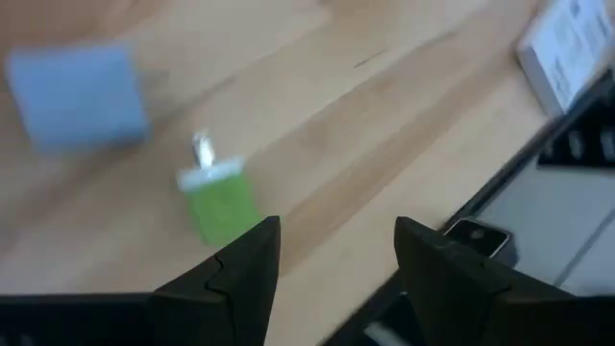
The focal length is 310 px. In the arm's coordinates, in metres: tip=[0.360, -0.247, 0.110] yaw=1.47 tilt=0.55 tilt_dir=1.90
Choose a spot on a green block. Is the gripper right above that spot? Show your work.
Green block: at (219, 197)
Where the gripper would land: (251, 190)
Offset right in the picture ≈ -0.026 m
Offset up in the picture ≈ 0.002 m
Picture right, in the arm's axes = (cos(yaw), sin(yaw)) = (cos(1.47), sin(1.47)) = (0.101, 0.995)
Picture up, in the arm's axes = (-sin(yaw), cos(yaw)) = (-0.995, 0.101)
Move = offset right * picture right + offset up * picture up = -0.026 * (0.101, 0.995) + 0.002 * (-0.995, 0.101) = (-0.005, -0.026) m
New position = tip + move = (0.360, -0.247) + (-0.005, -0.026) = (0.355, -0.273) m
Distance to move = sqrt((-0.005)^2 + (-0.026)^2) = 0.026 m
Lined up (within 0.02 m)? 0.026 >= 0.02, so no
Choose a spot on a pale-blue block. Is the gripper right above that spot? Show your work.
Pale-blue block: at (77, 85)
Where the gripper would land: (251, 190)
Offset right in the picture ≈ -0.082 m
Offset up in the picture ≈ 0.055 m
Picture right, in the arm's axes = (cos(yaw), sin(yaw)) = (cos(1.47), sin(1.47)) = (0.101, 0.995)
Picture up, in the arm's axes = (-sin(yaw), cos(yaw)) = (-0.995, 0.101)
Move = offset right * picture right + offset up * picture up = -0.082 * (0.101, 0.995) + 0.055 * (-0.995, 0.101) = (-0.063, -0.076) m
New position = tip + move = (0.360, -0.247) + (-0.063, -0.076) = (0.297, -0.323) m
Distance to move = sqrt((-0.063)^2 + (-0.076)^2) = 0.099 m
Lined up (within 0.02 m)? 0.099 >= 0.02, so no
